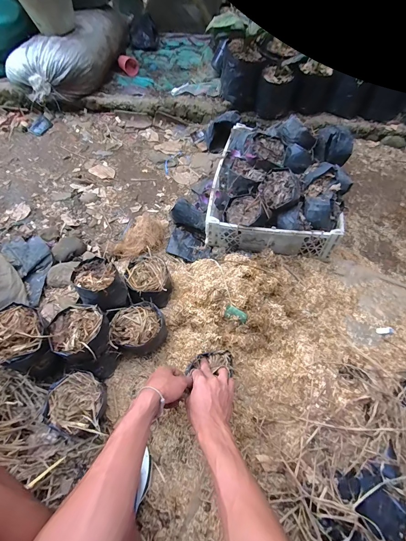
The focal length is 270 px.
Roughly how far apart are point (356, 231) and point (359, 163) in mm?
429

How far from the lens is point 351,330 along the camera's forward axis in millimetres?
757

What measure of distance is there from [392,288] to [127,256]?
813 millimetres

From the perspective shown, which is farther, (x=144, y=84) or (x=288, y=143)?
(x=144, y=84)

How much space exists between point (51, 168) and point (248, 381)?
42.59 inches

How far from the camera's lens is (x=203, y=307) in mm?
675

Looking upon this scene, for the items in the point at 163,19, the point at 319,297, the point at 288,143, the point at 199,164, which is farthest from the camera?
the point at 163,19

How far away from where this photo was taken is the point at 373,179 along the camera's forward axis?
3.758 feet

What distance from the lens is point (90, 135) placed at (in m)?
1.228

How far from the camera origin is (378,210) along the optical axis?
3.413ft

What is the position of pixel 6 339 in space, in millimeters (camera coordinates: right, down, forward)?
(-373, 130, 518)

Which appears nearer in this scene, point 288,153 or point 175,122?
point 288,153

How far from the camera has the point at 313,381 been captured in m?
0.607

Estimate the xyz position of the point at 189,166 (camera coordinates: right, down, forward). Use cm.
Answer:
(-5.4, -43.4, 113.9)

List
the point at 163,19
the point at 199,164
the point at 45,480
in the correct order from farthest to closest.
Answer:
the point at 163,19, the point at 199,164, the point at 45,480

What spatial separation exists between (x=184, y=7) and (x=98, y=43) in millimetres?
619

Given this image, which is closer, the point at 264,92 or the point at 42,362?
the point at 42,362

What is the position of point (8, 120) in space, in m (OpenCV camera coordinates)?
(-0.927, -0.714, 1.302)

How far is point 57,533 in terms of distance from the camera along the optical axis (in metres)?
0.291

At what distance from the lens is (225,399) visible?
515mm

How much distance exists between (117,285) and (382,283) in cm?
77.3

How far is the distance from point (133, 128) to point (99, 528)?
4.470 ft

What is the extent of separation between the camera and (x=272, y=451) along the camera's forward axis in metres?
0.548
